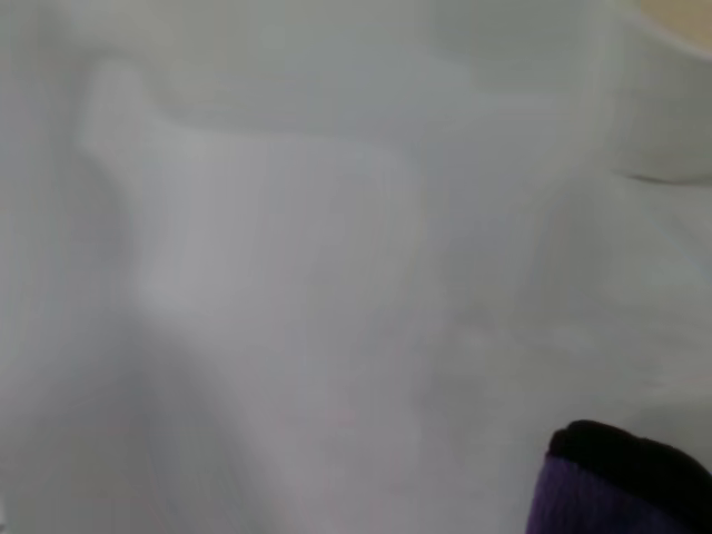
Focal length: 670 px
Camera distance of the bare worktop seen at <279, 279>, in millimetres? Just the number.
300

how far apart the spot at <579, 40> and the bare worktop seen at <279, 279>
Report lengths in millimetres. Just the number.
171

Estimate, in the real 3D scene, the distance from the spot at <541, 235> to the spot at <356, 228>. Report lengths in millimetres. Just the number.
79

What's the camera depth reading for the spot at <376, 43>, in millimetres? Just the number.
317

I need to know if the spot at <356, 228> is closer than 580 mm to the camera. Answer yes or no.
yes

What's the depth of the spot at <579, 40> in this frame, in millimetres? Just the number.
304

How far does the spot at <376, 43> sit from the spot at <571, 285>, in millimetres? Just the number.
143

